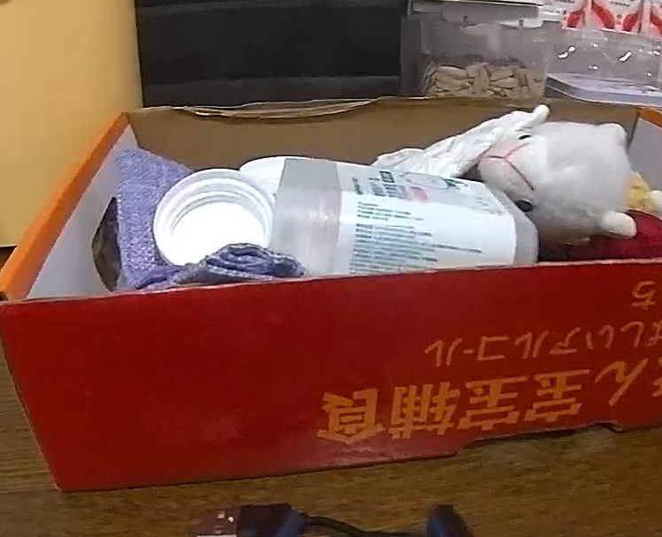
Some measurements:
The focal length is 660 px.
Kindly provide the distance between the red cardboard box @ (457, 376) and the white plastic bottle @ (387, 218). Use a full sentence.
The direct distance between the red cardboard box @ (457, 376) and the white plastic bottle @ (387, 218) works out to 5.1 cm.
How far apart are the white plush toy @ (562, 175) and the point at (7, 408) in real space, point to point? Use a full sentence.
The 3D distance between the white plush toy @ (562, 175) and the point at (7, 408) comes to 23.0 cm.
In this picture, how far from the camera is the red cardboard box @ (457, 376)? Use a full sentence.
Looking through the camera, the red cardboard box @ (457, 376) is about 18.5 cm away.
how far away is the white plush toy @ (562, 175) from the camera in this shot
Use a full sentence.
Looking through the camera, the white plush toy @ (562, 175) is about 23.6 cm away.
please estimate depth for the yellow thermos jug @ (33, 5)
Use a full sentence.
The distance from the camera to the yellow thermos jug @ (33, 5) comes out to 31.3 cm.
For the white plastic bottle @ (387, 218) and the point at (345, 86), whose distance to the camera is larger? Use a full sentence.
Of the two, the white plastic bottle @ (387, 218) and the point at (345, 86), the farther is the point at (345, 86).
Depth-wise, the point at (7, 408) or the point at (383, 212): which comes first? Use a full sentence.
Between the point at (7, 408) and the point at (383, 212), the one that comes first in depth is the point at (383, 212).
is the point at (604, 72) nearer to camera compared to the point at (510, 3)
nope
